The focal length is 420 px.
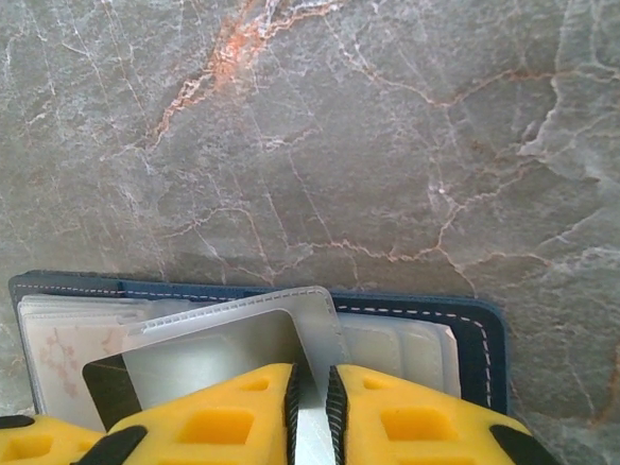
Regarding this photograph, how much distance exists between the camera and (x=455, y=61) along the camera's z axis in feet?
0.231

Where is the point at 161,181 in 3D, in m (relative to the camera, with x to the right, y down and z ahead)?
(-0.038, -0.013, 0.107)

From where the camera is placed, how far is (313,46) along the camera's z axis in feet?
0.265

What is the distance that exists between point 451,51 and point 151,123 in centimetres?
7.3

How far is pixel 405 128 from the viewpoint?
0.254ft

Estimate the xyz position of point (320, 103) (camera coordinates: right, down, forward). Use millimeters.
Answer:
(2, -26, 83)

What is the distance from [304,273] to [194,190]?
0.035m

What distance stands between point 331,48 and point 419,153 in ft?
0.087

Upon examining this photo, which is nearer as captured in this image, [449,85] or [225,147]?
[449,85]

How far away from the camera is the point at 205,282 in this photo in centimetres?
11.0

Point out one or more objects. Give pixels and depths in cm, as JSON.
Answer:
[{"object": "grey card", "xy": [208, 360], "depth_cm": 10.6}, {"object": "card holder", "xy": [488, 339], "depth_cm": 7.8}]

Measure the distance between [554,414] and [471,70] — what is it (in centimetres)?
6.6

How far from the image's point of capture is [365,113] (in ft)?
0.262

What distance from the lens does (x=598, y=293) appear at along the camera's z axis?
7.0 centimetres

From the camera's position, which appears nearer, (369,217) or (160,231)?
(369,217)

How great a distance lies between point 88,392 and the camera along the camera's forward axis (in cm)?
12.9

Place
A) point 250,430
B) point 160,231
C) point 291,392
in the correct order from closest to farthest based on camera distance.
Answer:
point 250,430
point 291,392
point 160,231

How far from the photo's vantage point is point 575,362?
7.5 cm
